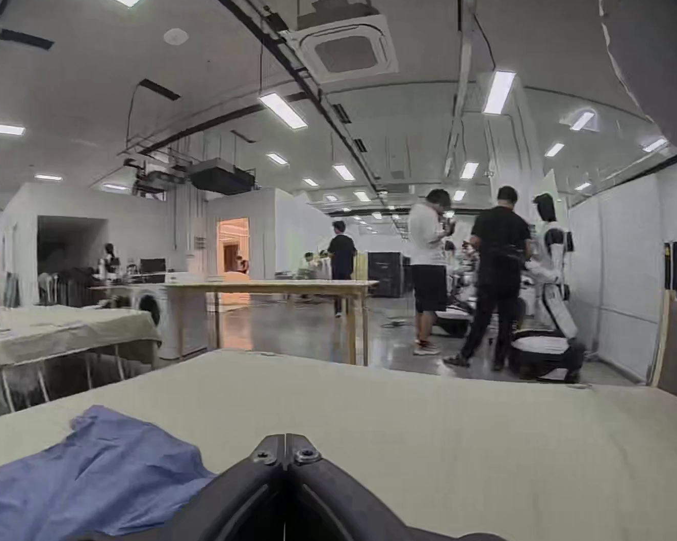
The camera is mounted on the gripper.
pixel (319, 147) z distance from camera: 7.6 m.
lens-to-pixel (246, 316) distance: 5.4 m.
pixel (99, 132) camera distance: 4.8 m.
sensor-to-pixel (492, 431) distance: 0.6 m.
